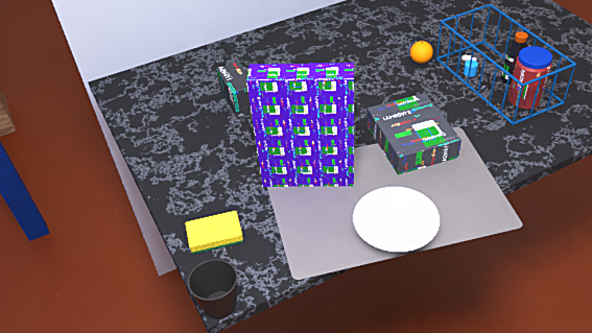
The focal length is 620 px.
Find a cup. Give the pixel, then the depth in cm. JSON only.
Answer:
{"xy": [213, 286], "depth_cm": 119.0}

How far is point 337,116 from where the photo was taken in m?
1.246

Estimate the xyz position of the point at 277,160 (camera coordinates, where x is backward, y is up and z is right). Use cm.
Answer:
(-134.0, 1.3, -4.0)

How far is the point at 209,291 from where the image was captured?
1190mm

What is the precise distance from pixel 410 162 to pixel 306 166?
0.782 feet

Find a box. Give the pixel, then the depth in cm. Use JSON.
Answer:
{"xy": [303, 123], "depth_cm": 126.4}

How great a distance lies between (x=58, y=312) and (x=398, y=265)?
4.110 ft

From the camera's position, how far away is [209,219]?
130.6cm

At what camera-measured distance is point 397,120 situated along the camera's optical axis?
1448 mm

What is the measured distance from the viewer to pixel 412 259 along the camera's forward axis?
91.38 inches

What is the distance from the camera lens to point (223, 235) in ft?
4.174

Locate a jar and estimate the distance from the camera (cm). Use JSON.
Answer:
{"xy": [527, 71], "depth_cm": 145.8}

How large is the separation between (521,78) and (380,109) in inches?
13.79

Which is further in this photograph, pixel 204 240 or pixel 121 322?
pixel 121 322

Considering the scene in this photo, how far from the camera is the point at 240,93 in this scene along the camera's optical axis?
1.545 m

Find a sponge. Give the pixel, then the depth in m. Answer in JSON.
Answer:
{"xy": [213, 232], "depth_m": 1.280}

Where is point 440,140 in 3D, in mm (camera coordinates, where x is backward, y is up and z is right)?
(-1390, 59, 326)

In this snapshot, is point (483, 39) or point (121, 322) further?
point (121, 322)

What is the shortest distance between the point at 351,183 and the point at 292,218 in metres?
0.158

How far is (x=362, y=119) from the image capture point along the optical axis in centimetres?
154.7
